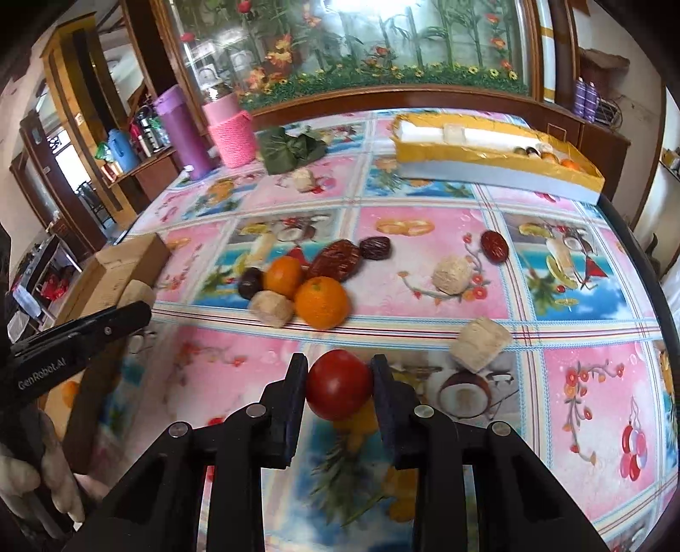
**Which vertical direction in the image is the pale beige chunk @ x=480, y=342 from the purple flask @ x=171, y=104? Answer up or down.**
down

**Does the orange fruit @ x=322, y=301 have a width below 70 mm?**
yes

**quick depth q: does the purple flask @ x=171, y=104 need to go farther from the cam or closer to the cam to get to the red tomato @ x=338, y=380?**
closer

